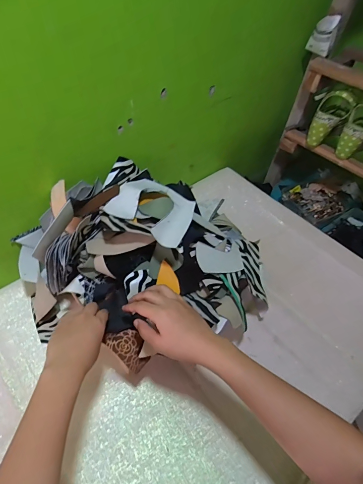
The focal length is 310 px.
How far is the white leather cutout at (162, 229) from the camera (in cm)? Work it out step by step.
Edges: (119, 187), (188, 227)
Real size ≈ 13.8 cm
Size in the image = √((188 - 119)² + (227 - 187)²) = 80 px
Depth = focal length · real size / size in the image = 310 · 13.8 / 80 = 53.5 cm
